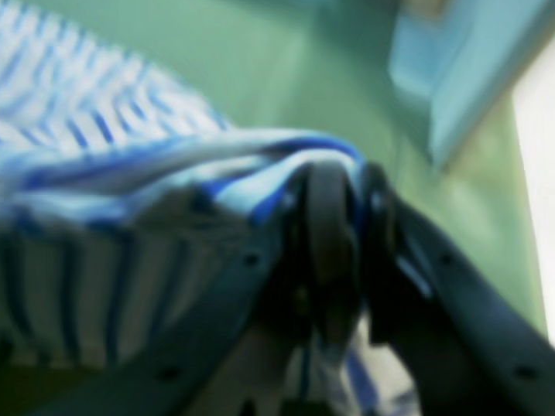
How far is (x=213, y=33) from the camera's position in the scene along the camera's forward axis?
0.478m

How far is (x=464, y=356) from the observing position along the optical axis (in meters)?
0.059

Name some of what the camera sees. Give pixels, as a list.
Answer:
- t-shirt (11,102)

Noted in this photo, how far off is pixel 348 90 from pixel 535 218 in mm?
238

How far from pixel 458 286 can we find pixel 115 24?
1.525 feet

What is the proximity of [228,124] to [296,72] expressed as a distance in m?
0.113

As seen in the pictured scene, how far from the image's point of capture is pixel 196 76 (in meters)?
0.436

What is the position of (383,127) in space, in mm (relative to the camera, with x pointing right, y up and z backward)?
(114, 86, -442)

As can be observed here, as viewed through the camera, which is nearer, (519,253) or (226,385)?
(226,385)

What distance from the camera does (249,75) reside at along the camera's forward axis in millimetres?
451

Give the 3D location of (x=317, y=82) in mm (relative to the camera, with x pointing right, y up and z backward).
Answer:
(46, 136, -464)

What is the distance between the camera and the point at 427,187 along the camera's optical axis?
405mm

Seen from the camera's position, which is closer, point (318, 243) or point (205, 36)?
point (318, 243)

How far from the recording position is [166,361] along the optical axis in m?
0.063

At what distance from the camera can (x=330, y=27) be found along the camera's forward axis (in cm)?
52.7

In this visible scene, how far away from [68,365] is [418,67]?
0.468 m

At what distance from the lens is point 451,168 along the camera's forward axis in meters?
0.418
